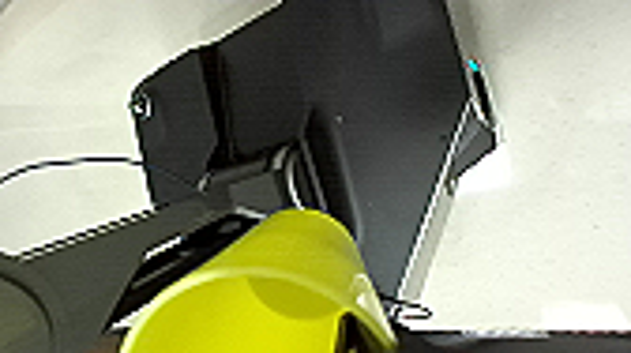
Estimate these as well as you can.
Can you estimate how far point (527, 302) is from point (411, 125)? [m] 0.511
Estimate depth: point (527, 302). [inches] 27.3
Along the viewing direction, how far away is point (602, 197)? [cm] 61.3
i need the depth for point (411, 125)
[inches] 17.6
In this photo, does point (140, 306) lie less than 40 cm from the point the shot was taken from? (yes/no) yes
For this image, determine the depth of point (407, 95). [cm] 44.7
